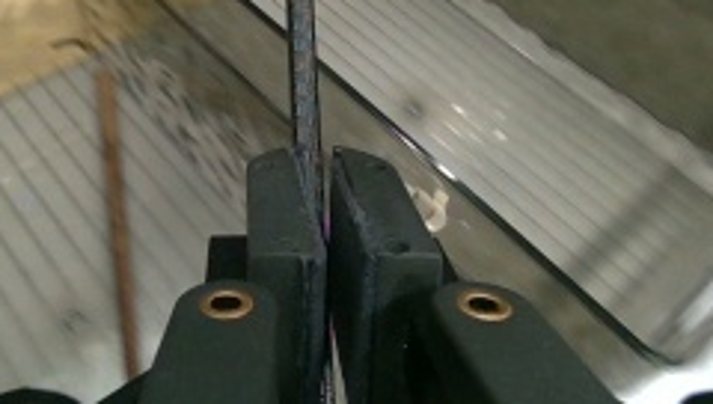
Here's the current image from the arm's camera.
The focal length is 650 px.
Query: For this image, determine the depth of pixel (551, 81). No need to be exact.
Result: 0.33 m.
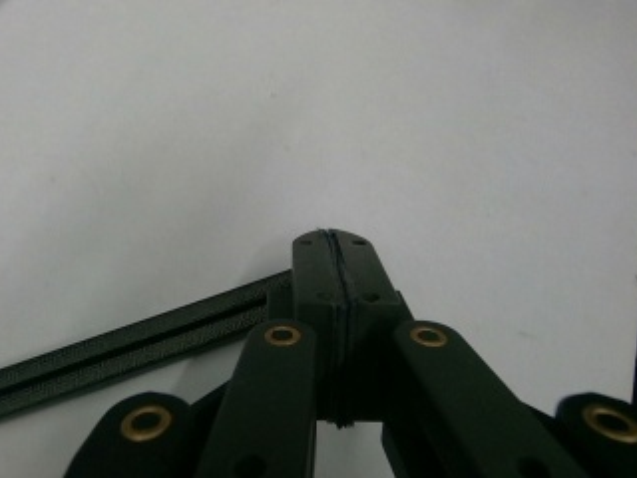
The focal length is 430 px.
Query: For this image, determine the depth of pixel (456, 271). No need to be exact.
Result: 0.13 m.
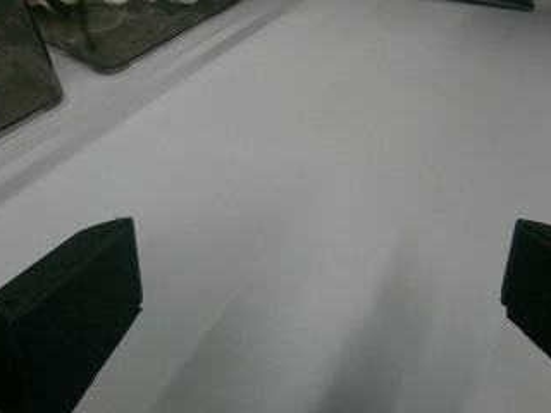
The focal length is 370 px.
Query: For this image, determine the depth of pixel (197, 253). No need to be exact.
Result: 0.14 m.
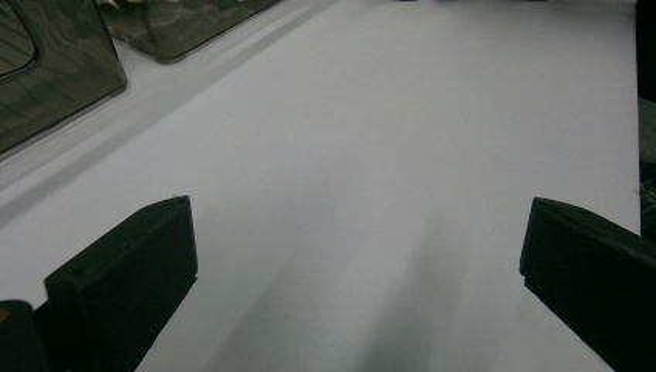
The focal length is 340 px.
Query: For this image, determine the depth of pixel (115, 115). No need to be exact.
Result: 0.17 m.
